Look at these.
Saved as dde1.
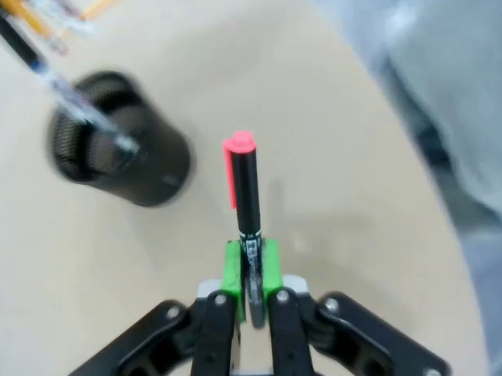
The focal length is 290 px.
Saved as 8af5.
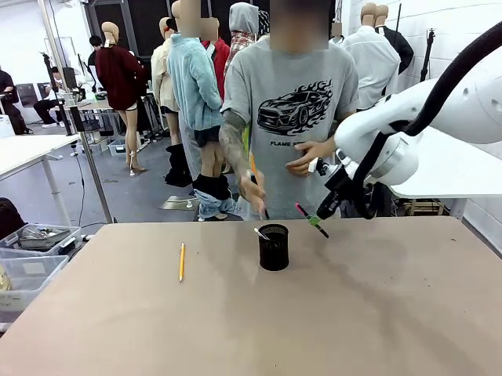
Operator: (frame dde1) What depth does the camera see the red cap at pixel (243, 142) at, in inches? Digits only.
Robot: 4.3
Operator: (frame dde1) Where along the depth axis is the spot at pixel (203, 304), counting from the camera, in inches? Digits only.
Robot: 4.0
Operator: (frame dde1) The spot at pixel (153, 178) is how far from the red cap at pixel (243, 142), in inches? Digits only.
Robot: 4.3
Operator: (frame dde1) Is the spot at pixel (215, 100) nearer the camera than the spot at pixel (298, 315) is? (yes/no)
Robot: No.
